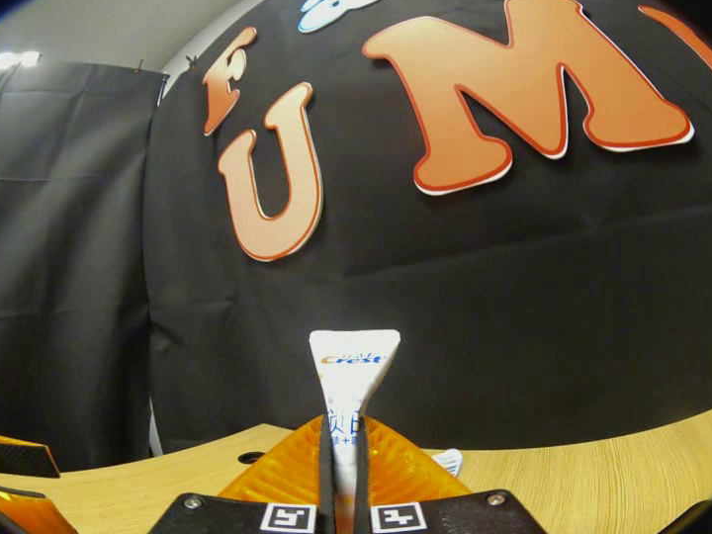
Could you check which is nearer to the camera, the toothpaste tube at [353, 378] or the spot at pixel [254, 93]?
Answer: Going with the toothpaste tube at [353, 378].
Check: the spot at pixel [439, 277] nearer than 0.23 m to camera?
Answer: No
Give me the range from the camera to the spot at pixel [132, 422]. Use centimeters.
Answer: I'd estimate 55.8 cm.
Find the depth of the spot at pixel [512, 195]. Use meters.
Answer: It's 0.284 m away.
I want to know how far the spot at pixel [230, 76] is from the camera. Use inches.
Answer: The depth is 23.5 in.
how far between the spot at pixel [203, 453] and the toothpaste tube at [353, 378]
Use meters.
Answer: My estimate is 0.466 m.
